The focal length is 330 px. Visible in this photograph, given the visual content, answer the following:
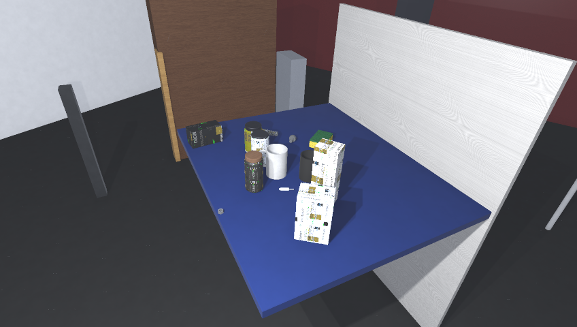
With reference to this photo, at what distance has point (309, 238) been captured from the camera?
2.989 ft

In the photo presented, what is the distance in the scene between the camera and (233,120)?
1.539 meters

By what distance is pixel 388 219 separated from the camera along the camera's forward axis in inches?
39.78

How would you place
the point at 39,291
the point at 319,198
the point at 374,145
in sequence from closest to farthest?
the point at 319,198 → the point at 374,145 → the point at 39,291

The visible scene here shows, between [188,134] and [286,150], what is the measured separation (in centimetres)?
43.4

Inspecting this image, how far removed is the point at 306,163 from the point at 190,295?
959 mm

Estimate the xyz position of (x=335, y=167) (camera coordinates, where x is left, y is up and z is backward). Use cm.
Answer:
(-13.8, -1.1, -95.0)

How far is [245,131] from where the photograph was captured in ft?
4.087

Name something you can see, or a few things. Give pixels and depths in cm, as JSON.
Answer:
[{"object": "jar", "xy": [254, 171], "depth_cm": 103.7}, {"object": "box", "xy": [314, 212], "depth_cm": 85.7}, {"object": "mug", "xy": [275, 161], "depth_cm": 111.8}]

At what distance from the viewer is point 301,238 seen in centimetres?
91.6

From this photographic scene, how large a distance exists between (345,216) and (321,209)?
19.5 centimetres

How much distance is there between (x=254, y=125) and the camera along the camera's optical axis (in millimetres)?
1246

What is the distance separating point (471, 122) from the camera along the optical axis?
105.1cm

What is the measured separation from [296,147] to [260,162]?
1.137 ft

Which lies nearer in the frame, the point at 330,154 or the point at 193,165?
the point at 330,154

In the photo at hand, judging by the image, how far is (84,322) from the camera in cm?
145.1

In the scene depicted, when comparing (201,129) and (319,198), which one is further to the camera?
(201,129)

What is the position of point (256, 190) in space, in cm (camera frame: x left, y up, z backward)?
(10.5, -8.9, -108.1)
